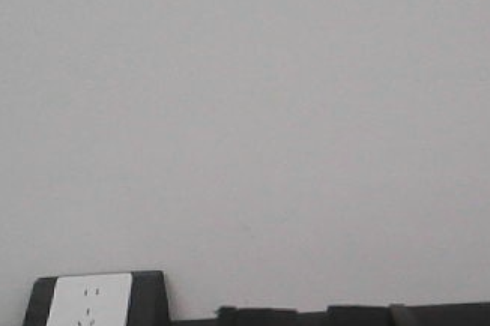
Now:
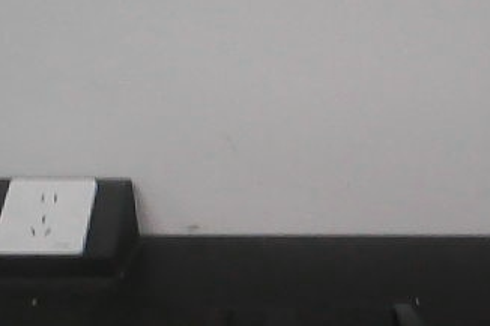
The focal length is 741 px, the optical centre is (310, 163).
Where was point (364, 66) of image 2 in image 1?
[361, 158]
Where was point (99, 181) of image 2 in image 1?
[134, 273]
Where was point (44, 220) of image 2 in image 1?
[88, 312]
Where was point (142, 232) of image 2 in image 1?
[173, 317]
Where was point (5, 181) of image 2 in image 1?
[52, 279]
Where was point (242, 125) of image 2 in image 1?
[258, 216]
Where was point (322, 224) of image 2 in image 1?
[334, 301]
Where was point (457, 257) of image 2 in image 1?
[458, 323]
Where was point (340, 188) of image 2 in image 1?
[348, 267]
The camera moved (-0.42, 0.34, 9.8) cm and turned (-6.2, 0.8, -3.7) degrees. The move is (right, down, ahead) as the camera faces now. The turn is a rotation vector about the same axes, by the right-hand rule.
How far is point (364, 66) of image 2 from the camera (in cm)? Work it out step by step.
Match in image 1: (361, 158)
Lens distortion: small
With the camera's turn undone = (361, 158) rotated by (6.2, -0.8, 3.7) degrees = (354, 81)
Disparity in y = 81 − 66 = 15 px
Pixels from centre = 81 − 163 = -82 px
Depth = (focal length × move down − pixels from centre × move ahead) / disparity = (741 × 0.34 − (-82) × 9.8) / 15 = (251.94 − (-803.6)) / 15 = 1055.54 / 15 = 70.4 cm
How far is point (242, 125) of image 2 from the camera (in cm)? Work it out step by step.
Match in image 1: (258, 216)
Lens distortion: small
With the camera's turn undone = (258, 216) rotated by (6.2, -0.8, 3.7) degrees = (247, 132)
Disparity in y = 132 − 125 = 7 px, too small to triangulate
Depth ≈ 72.8 cm
